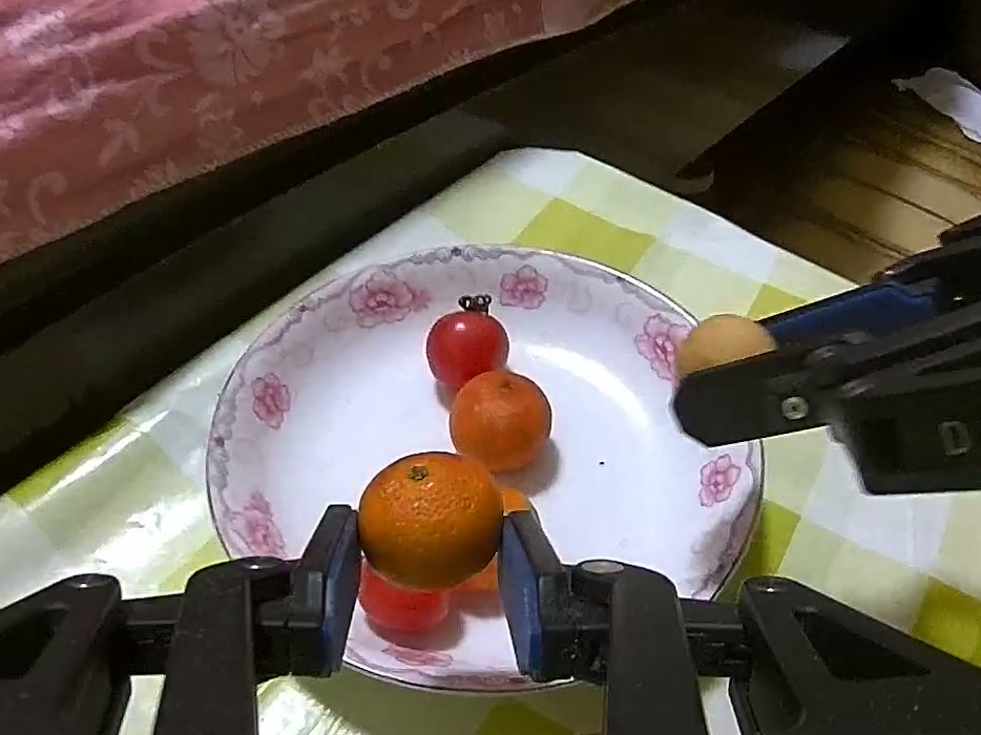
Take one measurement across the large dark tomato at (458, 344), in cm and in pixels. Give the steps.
Physical span ~ 3.0 cm
Endpoints: (427, 361), (499, 323)
Span in the image = sqrt((499 - 427)**2 + (361 - 323)**2) = 81 px
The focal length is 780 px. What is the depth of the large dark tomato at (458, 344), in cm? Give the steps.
Depth = focal length * physical span / span in the image = 780 * 3.0 / 81 = 28.9 cm
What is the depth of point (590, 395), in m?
0.293
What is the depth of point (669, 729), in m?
0.064
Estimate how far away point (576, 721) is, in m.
0.210
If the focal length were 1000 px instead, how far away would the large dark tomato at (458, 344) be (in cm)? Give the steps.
Depth = focal length * physical span / span in the image = 1000 * 3.0 / 81 = 37.0 cm
